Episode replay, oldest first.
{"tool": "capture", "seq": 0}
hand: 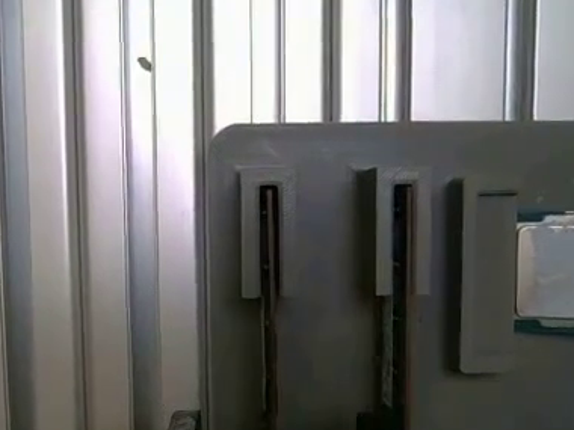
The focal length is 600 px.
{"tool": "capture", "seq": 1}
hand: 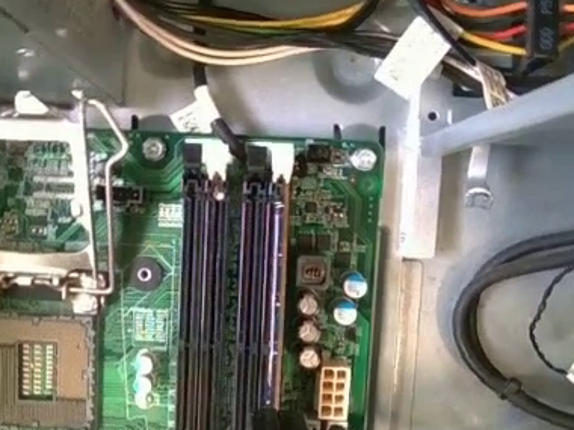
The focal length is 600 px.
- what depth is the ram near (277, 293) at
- Approximately 195 mm.
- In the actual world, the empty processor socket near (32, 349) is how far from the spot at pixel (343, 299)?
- Just about 112 mm.
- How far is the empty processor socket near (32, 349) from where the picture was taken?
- Looks like 203 mm.
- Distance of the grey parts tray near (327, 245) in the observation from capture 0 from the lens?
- About 183 mm from the camera.
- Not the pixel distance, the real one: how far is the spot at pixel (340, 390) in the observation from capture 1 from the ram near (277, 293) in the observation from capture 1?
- Roughly 41 mm in a straight line.
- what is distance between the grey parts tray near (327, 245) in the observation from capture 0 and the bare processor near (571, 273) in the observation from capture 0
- About 73 mm.
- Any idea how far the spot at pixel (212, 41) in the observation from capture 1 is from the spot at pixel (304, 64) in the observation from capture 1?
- I get 35 mm.
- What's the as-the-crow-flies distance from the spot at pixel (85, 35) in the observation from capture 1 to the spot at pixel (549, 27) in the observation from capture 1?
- Roughly 134 mm in a straight line.
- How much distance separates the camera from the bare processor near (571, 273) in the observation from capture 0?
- It's 182 mm away.
